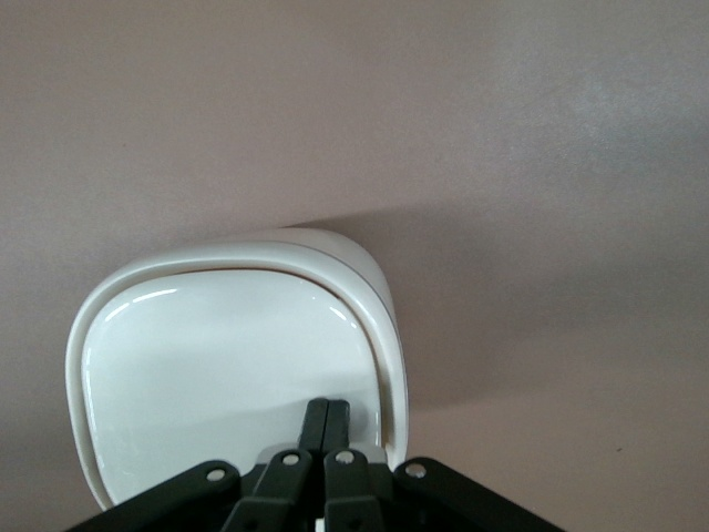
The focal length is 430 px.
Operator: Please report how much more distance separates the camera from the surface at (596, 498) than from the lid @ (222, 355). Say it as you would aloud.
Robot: Fifteen centimetres.
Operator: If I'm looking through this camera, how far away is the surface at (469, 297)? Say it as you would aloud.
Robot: Twenty-eight centimetres.
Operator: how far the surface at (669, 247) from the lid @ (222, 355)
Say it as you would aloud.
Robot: Twenty-eight centimetres.
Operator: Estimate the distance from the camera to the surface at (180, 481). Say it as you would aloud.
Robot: Ten centimetres.
